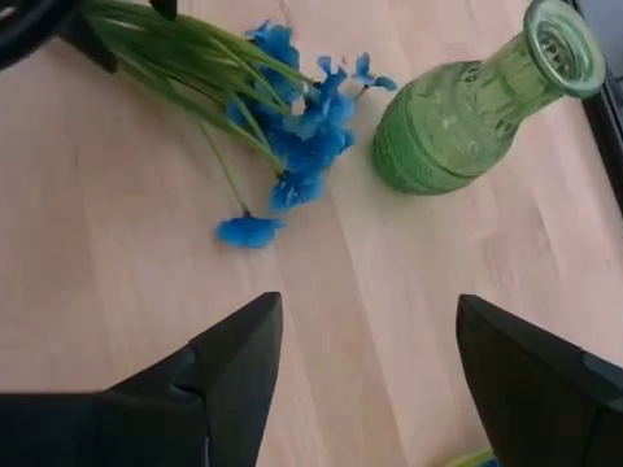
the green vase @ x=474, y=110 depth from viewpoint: 21.6 centimetres
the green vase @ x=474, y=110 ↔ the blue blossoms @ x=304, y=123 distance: 8.9 centimetres
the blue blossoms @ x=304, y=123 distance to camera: 21.4 centimetres
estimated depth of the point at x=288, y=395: 23.2 centimetres
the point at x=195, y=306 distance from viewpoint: 22.5 centimetres
